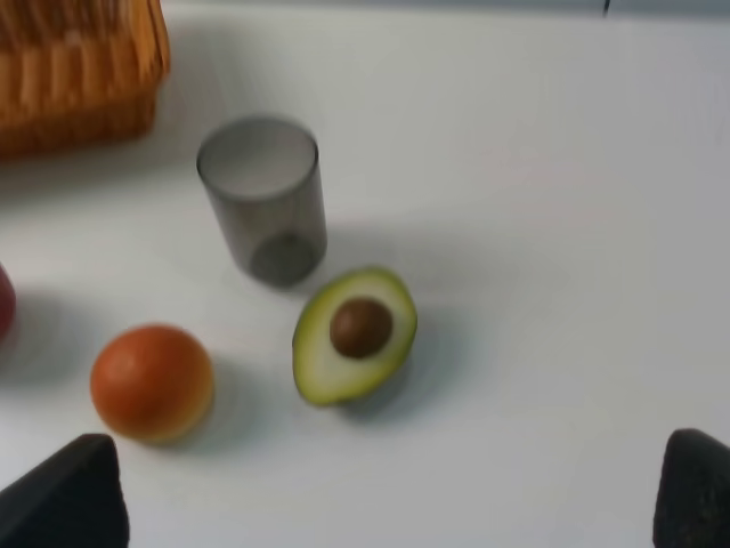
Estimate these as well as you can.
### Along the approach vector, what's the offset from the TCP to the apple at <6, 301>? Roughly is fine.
It's 29 centimetres.

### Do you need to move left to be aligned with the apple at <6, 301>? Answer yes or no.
Yes.

